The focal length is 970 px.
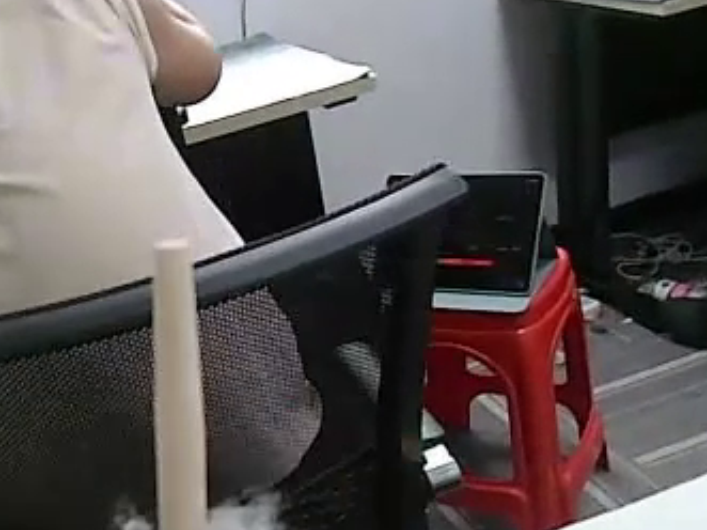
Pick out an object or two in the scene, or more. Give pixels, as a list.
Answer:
- wooden chopstick (178, 385)
- black mesh chair (84, 404)

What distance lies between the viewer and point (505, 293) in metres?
1.561

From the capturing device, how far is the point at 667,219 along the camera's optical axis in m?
2.506

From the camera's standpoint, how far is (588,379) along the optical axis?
173.8 cm

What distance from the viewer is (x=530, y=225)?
5.191 ft

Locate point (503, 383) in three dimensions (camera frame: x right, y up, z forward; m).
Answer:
(0.228, -0.184, 1.538)

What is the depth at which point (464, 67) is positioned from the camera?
8.079ft

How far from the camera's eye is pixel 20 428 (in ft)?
2.057

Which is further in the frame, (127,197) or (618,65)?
(618,65)

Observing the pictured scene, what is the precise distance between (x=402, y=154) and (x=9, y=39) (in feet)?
5.670

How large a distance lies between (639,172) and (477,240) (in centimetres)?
104.8

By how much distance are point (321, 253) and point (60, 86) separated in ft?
1.158

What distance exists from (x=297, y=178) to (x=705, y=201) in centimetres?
120.1

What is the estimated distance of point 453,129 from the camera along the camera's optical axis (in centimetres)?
251.7

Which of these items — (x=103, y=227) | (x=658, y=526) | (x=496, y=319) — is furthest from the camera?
(x=496, y=319)

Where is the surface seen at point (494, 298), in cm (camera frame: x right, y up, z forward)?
(21.5, -5.3, 154.9)

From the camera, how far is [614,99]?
240.7cm

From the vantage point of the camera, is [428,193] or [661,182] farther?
[661,182]
